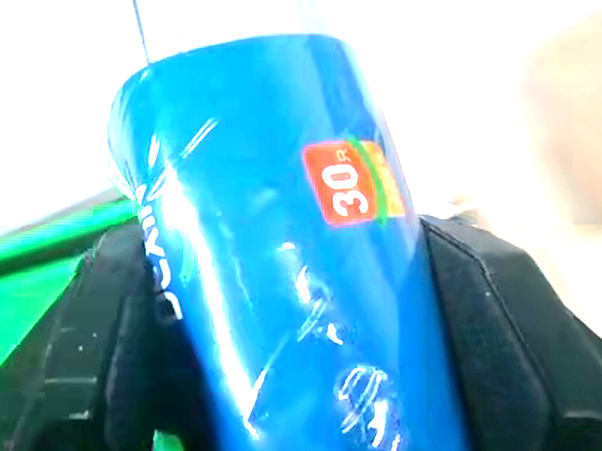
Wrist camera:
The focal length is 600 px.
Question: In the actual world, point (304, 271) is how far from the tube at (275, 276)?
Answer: about 3 mm

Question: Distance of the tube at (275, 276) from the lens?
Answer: about 70 mm

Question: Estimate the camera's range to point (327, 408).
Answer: about 66 mm

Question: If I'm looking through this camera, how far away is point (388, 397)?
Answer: about 67 mm

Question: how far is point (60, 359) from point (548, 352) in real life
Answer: about 51 mm

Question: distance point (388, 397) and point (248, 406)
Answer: about 16 mm

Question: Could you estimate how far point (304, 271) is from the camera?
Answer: about 71 mm

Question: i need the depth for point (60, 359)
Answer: about 61 mm

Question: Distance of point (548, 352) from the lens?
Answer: about 64 mm

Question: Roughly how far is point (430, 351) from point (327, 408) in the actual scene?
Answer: about 14 mm

